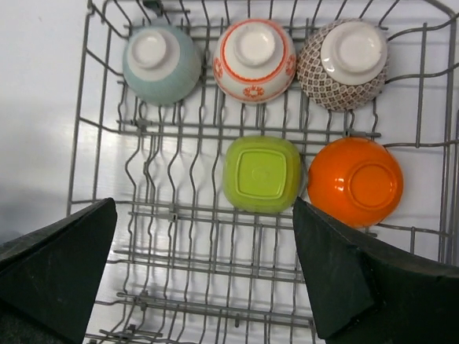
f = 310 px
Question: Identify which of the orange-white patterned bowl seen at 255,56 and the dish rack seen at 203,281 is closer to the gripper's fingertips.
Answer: orange-white patterned bowl

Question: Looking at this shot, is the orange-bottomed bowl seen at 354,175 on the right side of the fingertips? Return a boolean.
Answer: true

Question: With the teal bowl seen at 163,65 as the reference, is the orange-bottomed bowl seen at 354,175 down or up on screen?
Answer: down

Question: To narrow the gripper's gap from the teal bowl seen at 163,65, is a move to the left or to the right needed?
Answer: left

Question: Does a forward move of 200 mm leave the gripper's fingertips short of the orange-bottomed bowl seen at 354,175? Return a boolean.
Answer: false

